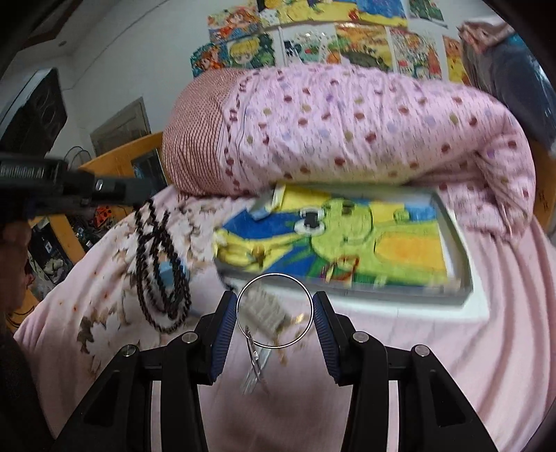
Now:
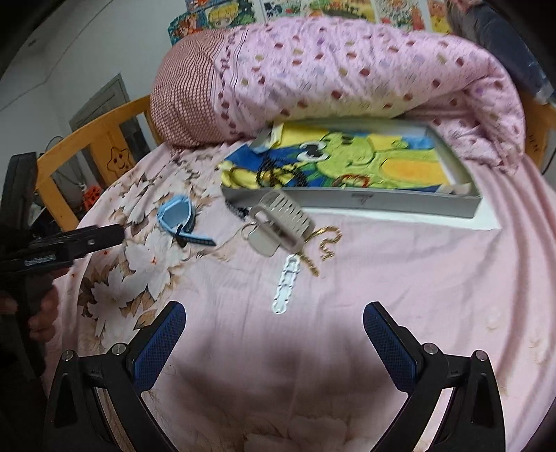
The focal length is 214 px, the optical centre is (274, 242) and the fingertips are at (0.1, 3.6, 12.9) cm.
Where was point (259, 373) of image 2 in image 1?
[219, 438]
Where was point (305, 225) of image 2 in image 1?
[280, 319]
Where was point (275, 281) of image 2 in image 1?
[246, 366]
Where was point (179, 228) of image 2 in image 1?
[171, 294]
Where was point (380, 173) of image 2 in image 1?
[373, 253]
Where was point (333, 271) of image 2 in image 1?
[301, 363]
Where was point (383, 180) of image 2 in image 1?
[374, 263]
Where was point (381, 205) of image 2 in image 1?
[366, 295]
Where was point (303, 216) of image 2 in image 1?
[279, 310]
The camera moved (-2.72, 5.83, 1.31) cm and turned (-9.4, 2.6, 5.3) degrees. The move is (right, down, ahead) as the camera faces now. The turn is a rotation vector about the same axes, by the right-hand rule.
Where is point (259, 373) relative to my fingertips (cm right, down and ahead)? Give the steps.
Same point in image 1: (219, 438)
Lens distortion: too large to triangulate
Depth ≈ 13.6 cm
Right of the camera ≈ -1.1 cm
Down from the camera ≈ 9.6 cm
From the fingertips = (right, down, depth) − fingertips = (-1.1, 9.6, 13.6) − (0.1, 3.6, 12.9) = (-1.2, 6.0, 0.7) cm
Would the fingertips close on that exact spot? no
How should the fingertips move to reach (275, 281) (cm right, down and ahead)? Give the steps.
Same point in image 1: (246, 366)
Lens distortion: too large to triangulate
Depth ≈ 19.4 cm
Right of the camera = (x − centre x) × depth ÷ focal length = (275 − 274) × 19.4 ÷ 214 = 0.1 cm
Down from the camera = (y − centre y) × depth ÷ focal length = (281 − 242) × 19.4 ÷ 214 = 3.5 cm
From the fingertips = (right, down, depth) − fingertips = (0.1, 3.5, 19.4) − (0.1, 3.6, 12.9) = (0.0, -0.1, 6.5) cm
Would the fingertips close on that exact spot? no
